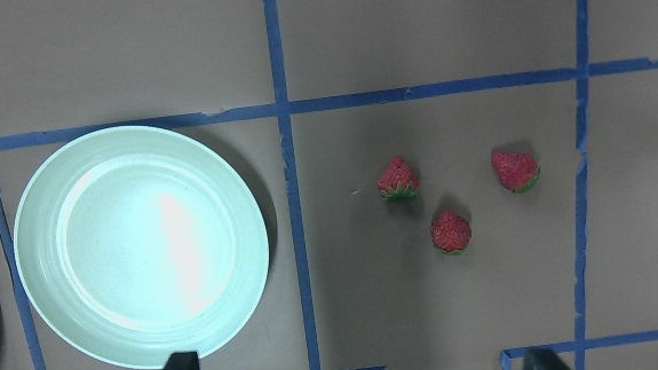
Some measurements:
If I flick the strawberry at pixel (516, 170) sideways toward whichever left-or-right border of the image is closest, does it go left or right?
right

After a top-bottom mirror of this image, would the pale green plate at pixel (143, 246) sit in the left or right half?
left

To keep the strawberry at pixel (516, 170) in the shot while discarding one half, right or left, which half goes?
left

